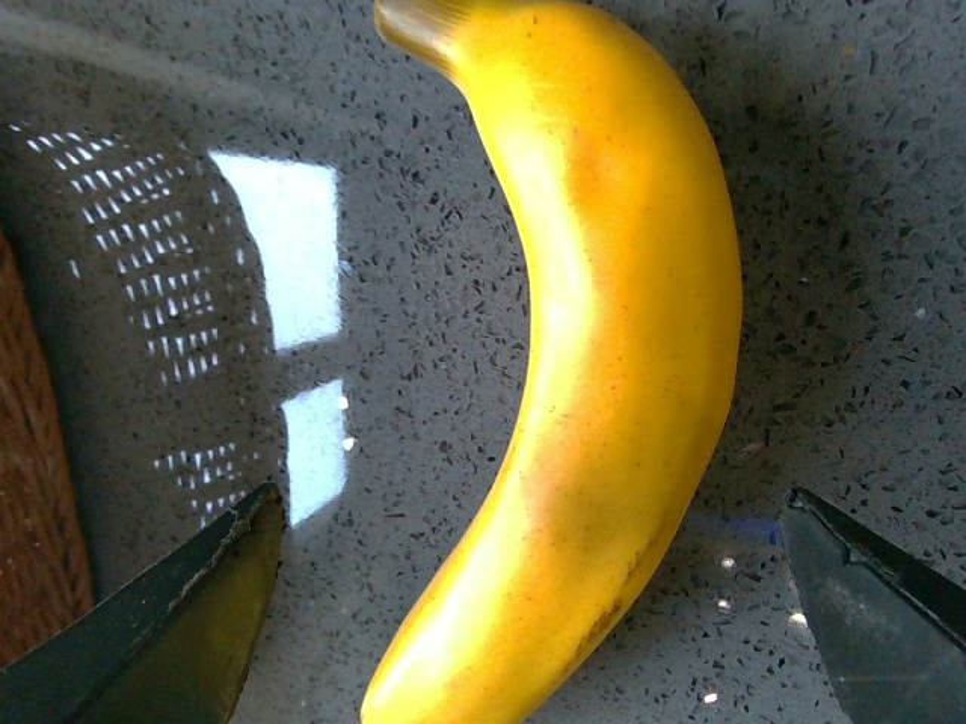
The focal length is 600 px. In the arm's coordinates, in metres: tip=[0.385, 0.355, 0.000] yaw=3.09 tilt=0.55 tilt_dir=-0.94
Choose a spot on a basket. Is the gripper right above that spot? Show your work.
Basket: pixel (46, 572)
Where the gripper would land: (547, 486)
Gap right in the picture ≈ -0.179 m
Gap up in the picture ≈ -0.059 m
Picture right, in the arm's axes = (cos(yaw), sin(yaw)) = (cos(3.09), sin(3.09)) = (-0.999, 0.052)
Picture up, in the arm's axes = (-sin(yaw), cos(yaw)) = (-0.052, -0.999)
Move = gap right × picture right + gap up × picture up = -0.179 × (-0.999, 0.052) + (-0.059) × (-0.052, -0.999) = (0.182, 0.050) m
Goal = tip + move = (0.385, 0.355) + (0.182, 0.050) = (0.567, 0.405) m
Distance to move = √(0.182² + 0.050²) = 0.189 m
Lined up (within 0.02 m)? 0.189 ≥ 0.02, so no
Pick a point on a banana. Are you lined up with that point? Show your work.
Banana: pixel (598, 144)
Where the gripper would land: (547, 486)
Gap right in the picture ≈ 0.008 m
Gap up in the picture ≈ 0.059 m
Picture right, in the arm's axes = (cos(yaw), sin(yaw)) = (cos(3.09), sin(3.09)) = (-0.999, 0.052)
Picture up, in the arm's axes = (-sin(yaw), cos(yaw)) = (-0.052, -0.999)
Move = gap right × picture right + gap up × picture up = 0.008 × (-0.999, 0.052) + 0.059 × (-0.052, -0.999) = (-0.011, -0.059) m
Goal = tip + move = (0.385, 0.355) + (-0.011, -0.059) = (0.374, 0.296) m
Distance to move = √((-0.011)² + (-0.059)²) = 0.060 m
Lined up (within 0.02 m)? 0.060 ≥ 0.02, so no
